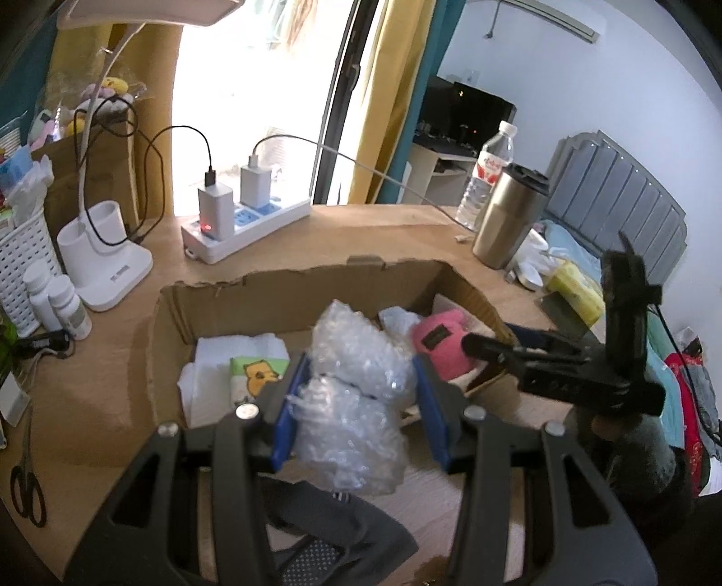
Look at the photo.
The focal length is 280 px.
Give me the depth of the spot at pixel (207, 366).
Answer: about 18.2 centimeters
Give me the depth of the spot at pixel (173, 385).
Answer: about 14.7 centimeters
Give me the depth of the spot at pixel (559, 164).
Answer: about 147.8 centimeters
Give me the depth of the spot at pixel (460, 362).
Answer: about 20.7 centimeters
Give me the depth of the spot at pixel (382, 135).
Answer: about 86.9 centimeters
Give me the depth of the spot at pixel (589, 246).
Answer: about 157.2 centimeters
